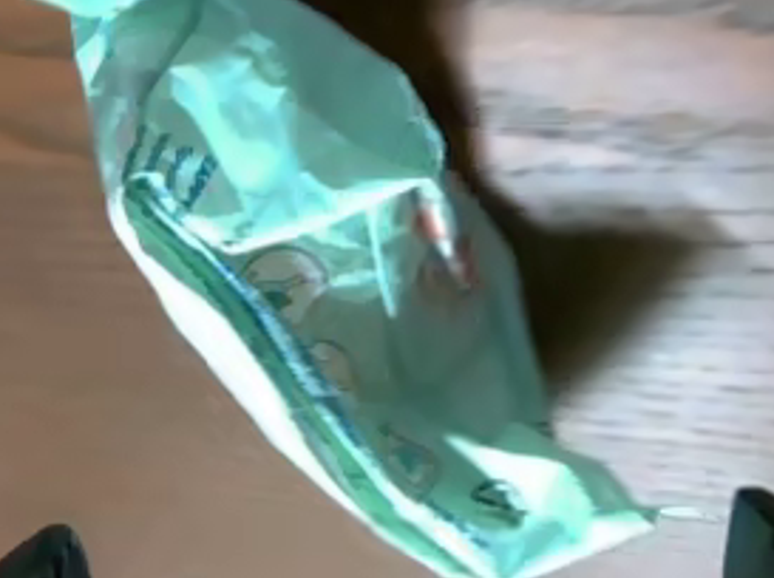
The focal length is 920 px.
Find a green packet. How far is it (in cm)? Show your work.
Location: (321, 253)
Opposite edges: (195, 344), (460, 186)
Size in the image = √((460 − 195)² + (344 − 186)²) = 309 px
Real size ≈ 4.6 cm
Distance from the camera = focal length × real size / size in the image = 920 × 4.6 / 309 = 13.7 cm
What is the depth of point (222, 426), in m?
0.213
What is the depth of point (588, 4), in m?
0.125
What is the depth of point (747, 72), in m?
0.124
